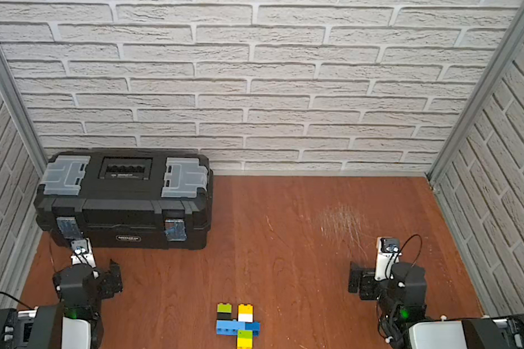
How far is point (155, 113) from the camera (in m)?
1.110
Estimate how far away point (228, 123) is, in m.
1.139
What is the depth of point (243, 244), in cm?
107.9
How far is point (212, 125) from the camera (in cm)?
114.5
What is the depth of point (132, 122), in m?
1.136
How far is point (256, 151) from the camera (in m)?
1.216
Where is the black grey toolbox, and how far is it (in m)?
(85, 198), 0.921 m
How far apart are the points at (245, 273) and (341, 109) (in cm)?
51.4
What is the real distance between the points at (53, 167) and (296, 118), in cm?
65.0
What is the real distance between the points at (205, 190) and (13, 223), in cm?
54.6
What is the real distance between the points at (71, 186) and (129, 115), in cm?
28.3
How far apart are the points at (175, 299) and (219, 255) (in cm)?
16.2
